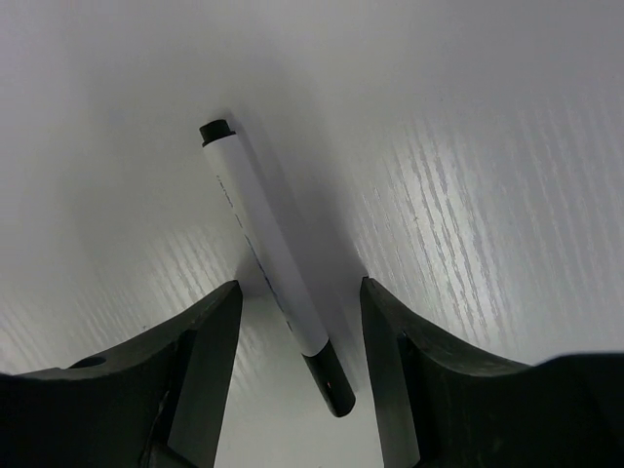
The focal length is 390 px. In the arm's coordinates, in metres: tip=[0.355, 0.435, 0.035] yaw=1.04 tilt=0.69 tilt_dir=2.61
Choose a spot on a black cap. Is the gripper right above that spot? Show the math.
Black cap: pixel (331, 381)
Going straight down, the gripper lands at: (300, 286)
Gap right in the image ≈ 0.011 m
Gap up in the image ≈ -0.037 m
Image right, in the arm's axes = (cos(yaw), sin(yaw)) = (cos(1.04), sin(1.04)) = (0.506, 0.862)
Image up, in the arm's axes = (-sin(yaw), cos(yaw)) = (-0.862, 0.506)
Move = gap right · image right + gap up · image up = 0.011 · (0.506, 0.862) + (-0.037) · (-0.862, 0.506) = (0.037, -0.009) m
New position = tip + move = (0.355, 0.435) + (0.037, -0.009) = (0.392, 0.426) m
Distance to move = √(0.037² + (-0.009)²) = 0.038 m
Lined up (within 0.02 m)? 0.038 ≥ 0.02, so no
